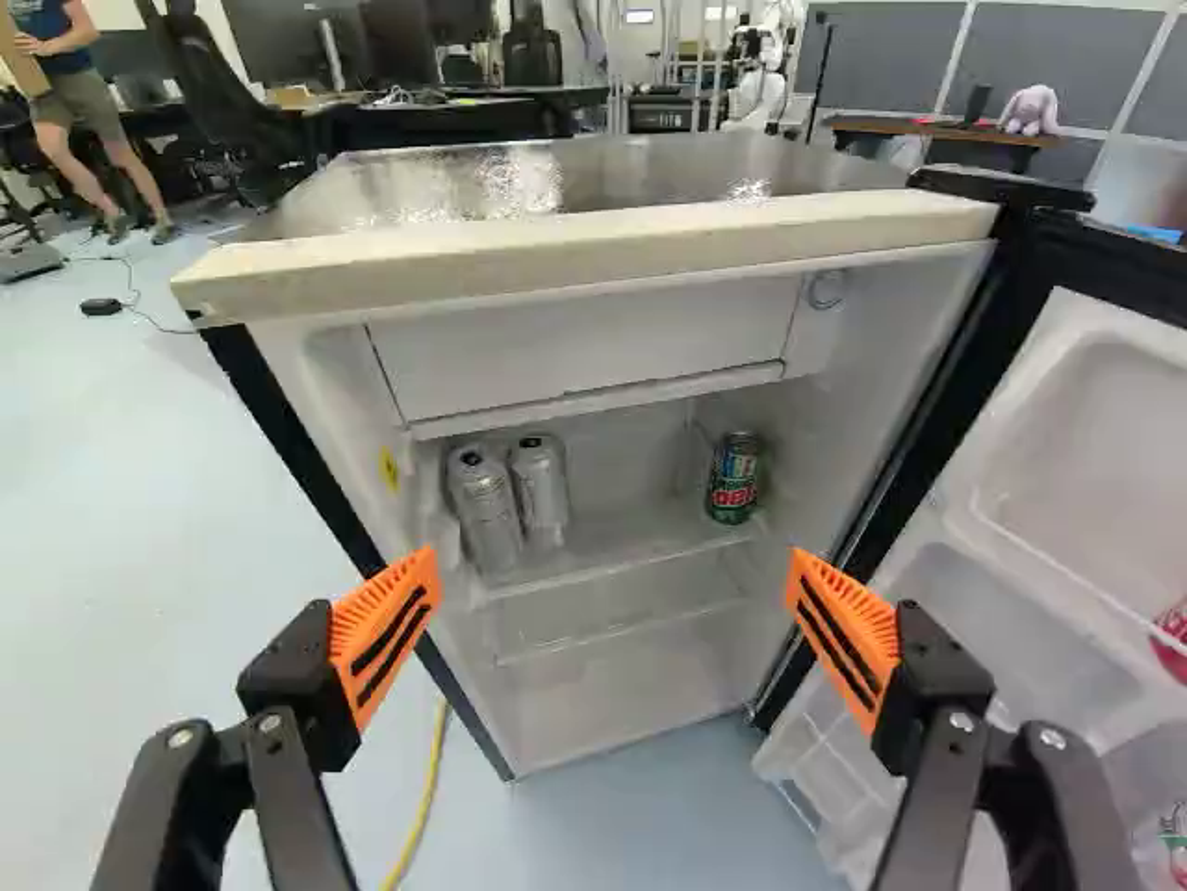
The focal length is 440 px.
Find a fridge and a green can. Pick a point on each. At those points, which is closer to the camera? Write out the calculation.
Fridge: pixel (594, 279), depth ≈ 22.5 cm
Green can: pixel (737, 476), depth ≈ 52.4 cm
Compare the depths: 22.5 < 52.4
Answer: fridge
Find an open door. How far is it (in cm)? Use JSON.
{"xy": [1095, 316], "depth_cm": 23.3}
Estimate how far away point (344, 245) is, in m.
0.21
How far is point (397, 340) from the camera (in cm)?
29.2
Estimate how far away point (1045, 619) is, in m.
0.29
